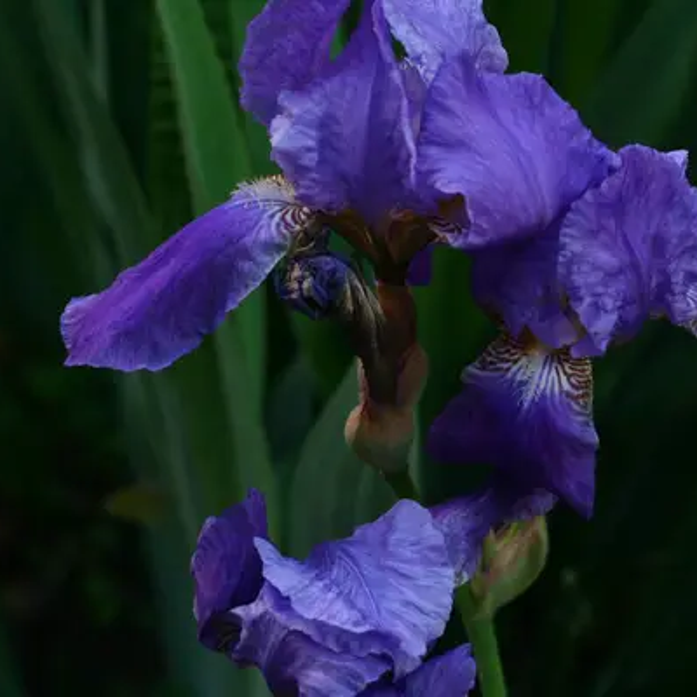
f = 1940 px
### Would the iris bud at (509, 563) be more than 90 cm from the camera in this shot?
Nope

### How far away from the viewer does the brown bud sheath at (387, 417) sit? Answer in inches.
Depth: 16.6 in.

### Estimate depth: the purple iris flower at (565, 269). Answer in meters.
The purple iris flower at (565, 269) sits about 0.399 m away.

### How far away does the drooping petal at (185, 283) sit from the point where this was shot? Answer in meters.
It's roughly 0.408 m from the lens.

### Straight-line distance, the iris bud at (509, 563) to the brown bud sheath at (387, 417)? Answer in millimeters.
approx 48 mm

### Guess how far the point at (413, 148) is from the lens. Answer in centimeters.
40.7 cm, roughly.

